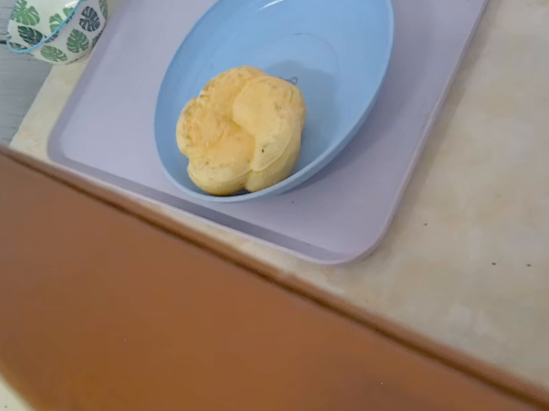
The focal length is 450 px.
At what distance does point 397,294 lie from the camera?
256 millimetres

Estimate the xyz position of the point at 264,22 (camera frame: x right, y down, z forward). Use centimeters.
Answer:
(-0.7, -13.4, 39.2)

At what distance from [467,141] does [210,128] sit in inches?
6.70

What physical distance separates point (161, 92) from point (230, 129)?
4.02 inches

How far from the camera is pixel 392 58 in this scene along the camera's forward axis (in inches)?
12.73

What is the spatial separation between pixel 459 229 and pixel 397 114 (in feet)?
0.284

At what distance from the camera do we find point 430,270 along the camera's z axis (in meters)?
0.253

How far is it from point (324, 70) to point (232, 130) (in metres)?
0.083

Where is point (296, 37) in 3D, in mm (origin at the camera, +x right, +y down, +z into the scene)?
(18, -118, 374)

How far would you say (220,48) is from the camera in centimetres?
39.9

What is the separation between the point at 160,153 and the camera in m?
0.364

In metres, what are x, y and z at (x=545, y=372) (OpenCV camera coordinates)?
(0.134, 0.077, 0.205)

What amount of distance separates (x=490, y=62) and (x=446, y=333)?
162 millimetres

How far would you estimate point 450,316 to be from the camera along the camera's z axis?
0.779ft

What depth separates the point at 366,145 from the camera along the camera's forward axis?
0.999 ft

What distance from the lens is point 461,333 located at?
0.231m

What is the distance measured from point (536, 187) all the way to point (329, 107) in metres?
0.144

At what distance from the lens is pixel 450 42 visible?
309mm
